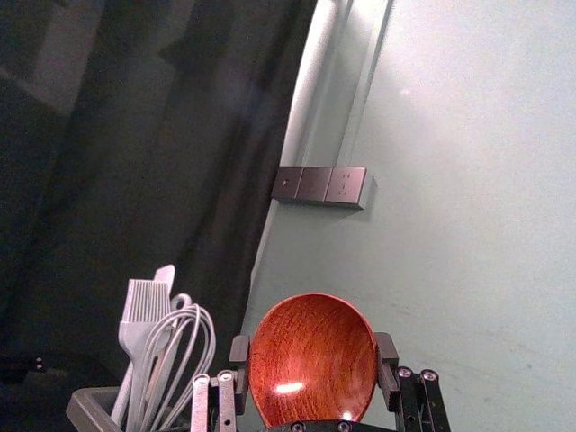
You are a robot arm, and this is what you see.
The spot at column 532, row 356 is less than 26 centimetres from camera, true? no
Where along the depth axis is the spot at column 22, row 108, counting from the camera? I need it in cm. The depth is 63.1 centimetres.
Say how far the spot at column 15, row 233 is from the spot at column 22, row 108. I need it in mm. Around 226 millimetres.
